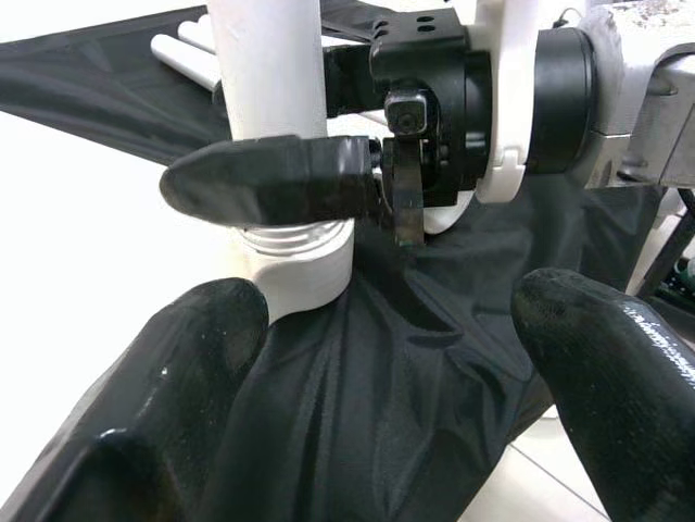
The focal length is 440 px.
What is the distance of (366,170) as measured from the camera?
0.408ft

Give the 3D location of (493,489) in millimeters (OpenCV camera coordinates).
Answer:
(61, 98, 189)

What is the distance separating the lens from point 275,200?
125 millimetres

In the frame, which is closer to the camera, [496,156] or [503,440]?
[496,156]

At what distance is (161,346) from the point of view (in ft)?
0.213

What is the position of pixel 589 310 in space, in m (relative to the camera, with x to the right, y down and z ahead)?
(0.040, 0.008, 0.074)

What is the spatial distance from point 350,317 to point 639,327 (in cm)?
16.2

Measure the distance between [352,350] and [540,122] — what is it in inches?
4.91

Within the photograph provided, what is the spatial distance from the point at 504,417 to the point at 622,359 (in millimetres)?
142

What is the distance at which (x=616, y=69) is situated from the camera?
0.387 ft

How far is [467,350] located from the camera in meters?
0.210

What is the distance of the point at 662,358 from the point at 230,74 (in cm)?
13.0

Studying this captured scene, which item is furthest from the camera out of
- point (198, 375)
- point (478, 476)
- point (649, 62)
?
point (478, 476)

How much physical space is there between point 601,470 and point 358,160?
3.53 inches

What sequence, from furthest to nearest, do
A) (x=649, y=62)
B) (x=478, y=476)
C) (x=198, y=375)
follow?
(x=478, y=476)
(x=649, y=62)
(x=198, y=375)

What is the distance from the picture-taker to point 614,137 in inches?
5.02

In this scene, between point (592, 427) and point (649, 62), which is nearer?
point (592, 427)

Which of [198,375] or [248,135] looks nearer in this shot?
[198,375]

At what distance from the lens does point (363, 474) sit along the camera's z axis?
0.166 metres

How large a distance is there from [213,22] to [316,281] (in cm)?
10.6

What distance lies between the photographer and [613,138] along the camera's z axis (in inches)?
5.03

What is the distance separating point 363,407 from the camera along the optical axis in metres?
0.184

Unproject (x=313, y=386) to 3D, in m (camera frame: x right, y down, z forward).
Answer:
(-0.017, 0.054, 0.191)
